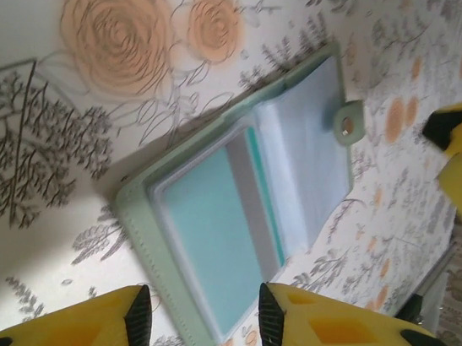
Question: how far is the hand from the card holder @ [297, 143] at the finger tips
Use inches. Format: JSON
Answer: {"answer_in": 4.2}

